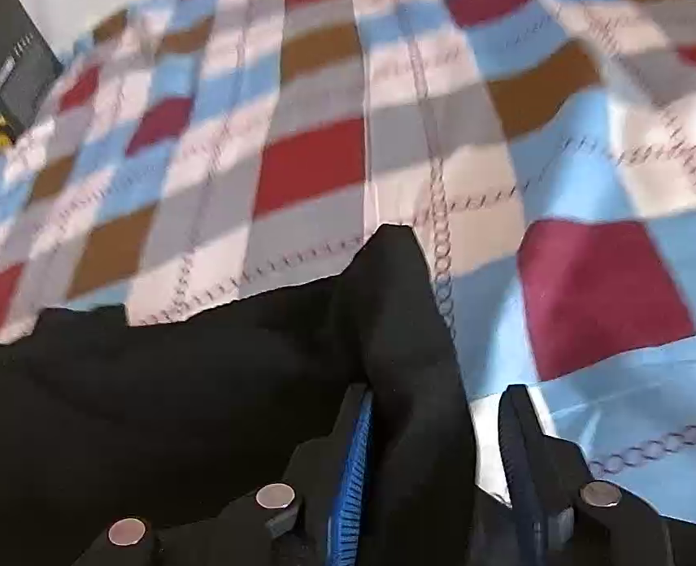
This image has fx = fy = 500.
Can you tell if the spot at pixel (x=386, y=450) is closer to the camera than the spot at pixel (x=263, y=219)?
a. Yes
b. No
a
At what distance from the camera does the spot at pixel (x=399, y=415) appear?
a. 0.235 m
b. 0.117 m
b
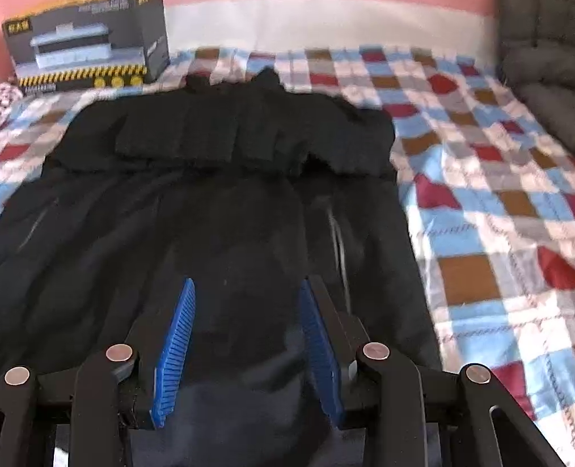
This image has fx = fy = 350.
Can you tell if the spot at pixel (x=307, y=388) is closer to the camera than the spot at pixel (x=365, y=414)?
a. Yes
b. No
b
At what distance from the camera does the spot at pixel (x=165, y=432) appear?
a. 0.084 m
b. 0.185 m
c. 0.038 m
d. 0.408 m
b
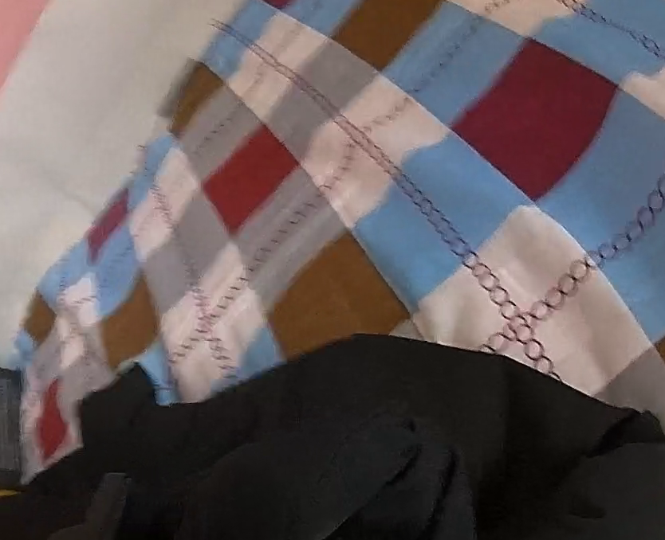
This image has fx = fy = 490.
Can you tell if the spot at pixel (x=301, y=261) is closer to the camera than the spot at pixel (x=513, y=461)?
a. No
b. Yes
a
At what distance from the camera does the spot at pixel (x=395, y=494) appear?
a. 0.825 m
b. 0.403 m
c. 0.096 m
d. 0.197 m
c
